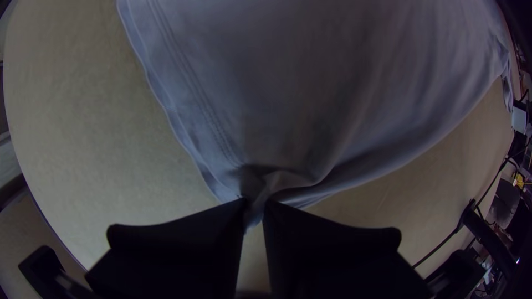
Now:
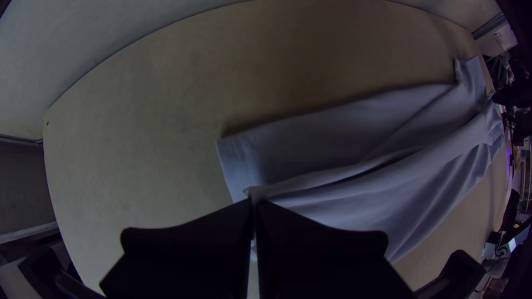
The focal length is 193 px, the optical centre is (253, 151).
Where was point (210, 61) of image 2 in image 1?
out of view
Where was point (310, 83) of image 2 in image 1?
out of view
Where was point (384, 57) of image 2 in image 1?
out of view
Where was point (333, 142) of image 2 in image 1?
out of view
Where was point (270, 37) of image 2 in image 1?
out of view
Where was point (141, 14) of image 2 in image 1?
out of view
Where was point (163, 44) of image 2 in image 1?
out of view
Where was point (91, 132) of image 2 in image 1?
out of view
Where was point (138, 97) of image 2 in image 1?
out of view
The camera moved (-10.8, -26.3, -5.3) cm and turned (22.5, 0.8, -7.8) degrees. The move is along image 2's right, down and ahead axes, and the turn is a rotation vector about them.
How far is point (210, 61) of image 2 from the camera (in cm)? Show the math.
In image 1: out of view, so can't triangulate
Depth by eye ≈ 18.0 cm
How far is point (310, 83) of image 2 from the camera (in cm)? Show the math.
In image 1: out of view, so can't triangulate
Depth by eye ≈ 18.0 cm
